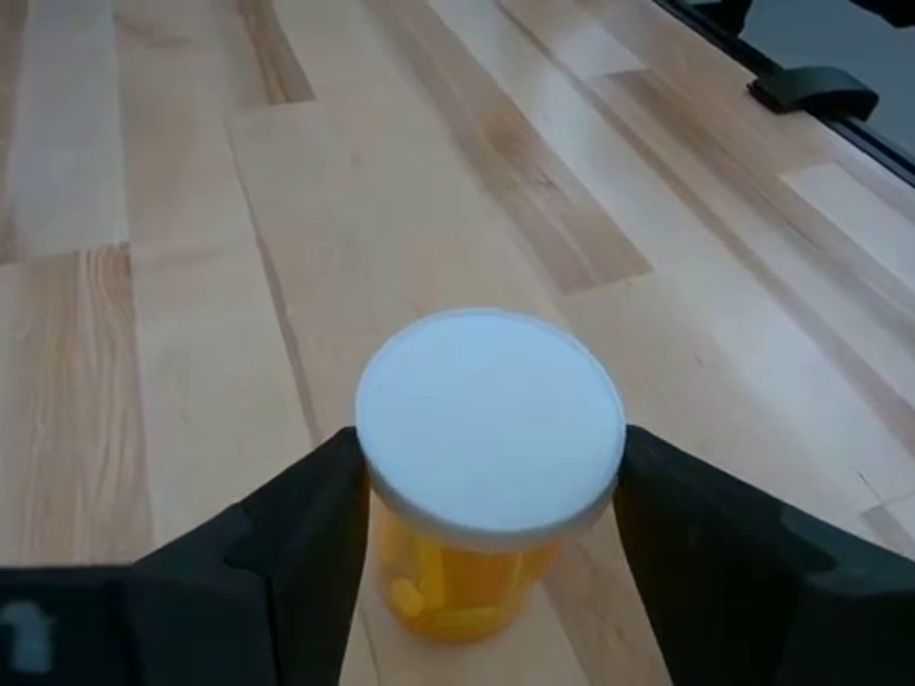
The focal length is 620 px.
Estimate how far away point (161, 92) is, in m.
0.289
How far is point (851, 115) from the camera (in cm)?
30.8
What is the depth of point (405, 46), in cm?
33.1
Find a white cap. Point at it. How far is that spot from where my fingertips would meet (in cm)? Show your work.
Where the fingertips would meet: pixel (498, 459), depth ≈ 11.0 cm
White cap: pixel (488, 408), depth ≈ 9.8 cm
Forward = object depth - fingertip depth = 9.8 - 11.0 = -1.2 cm
Right of the fingertips ≈ -0.3 cm
Down from the fingertips ≈ -1.0 cm
Distance = √(forward² + right² + down²) = √((-1.2)² + (-0.3)² + (-1.0)²) = 1.6 cm
